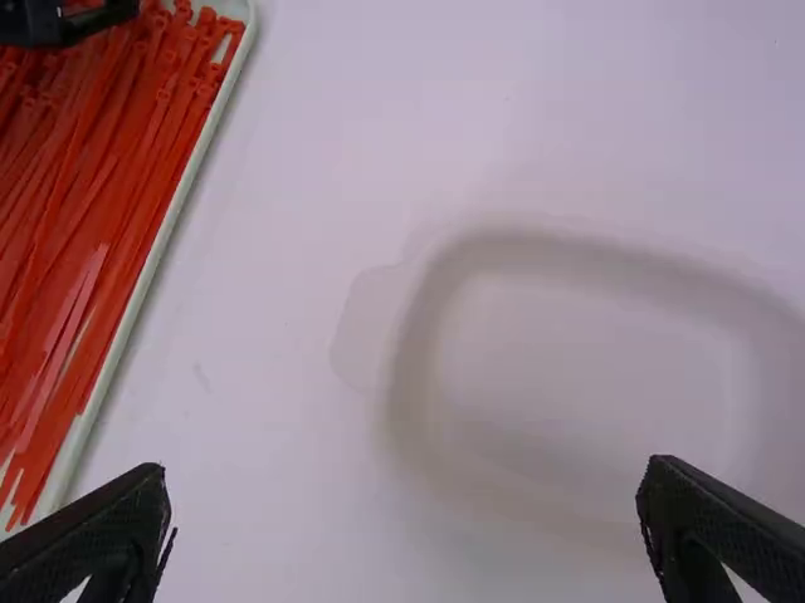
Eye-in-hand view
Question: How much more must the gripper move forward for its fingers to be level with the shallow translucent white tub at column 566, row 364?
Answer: Around 5.7 in forward.

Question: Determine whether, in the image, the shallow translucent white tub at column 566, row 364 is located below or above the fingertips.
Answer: The shallow translucent white tub at column 566, row 364 appears above the fingertips in the image.

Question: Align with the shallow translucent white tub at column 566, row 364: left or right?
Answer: Right, that's it.

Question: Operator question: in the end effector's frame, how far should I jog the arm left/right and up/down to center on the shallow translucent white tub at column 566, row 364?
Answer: Shift 3.2 in right and 2.5 in down.

